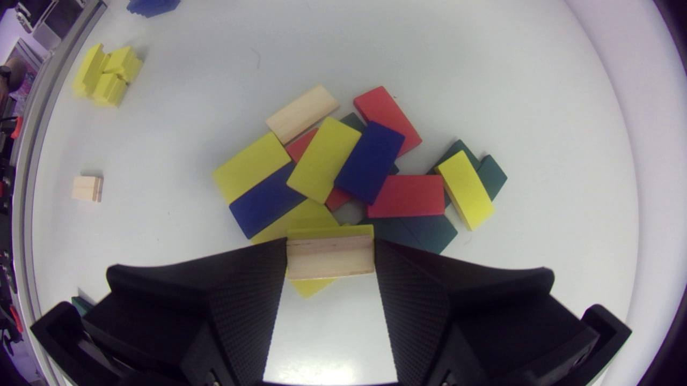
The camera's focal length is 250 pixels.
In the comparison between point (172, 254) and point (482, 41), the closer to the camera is point (172, 254).
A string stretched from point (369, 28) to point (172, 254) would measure twenty centimetres.
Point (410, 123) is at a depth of fourteen centimetres.
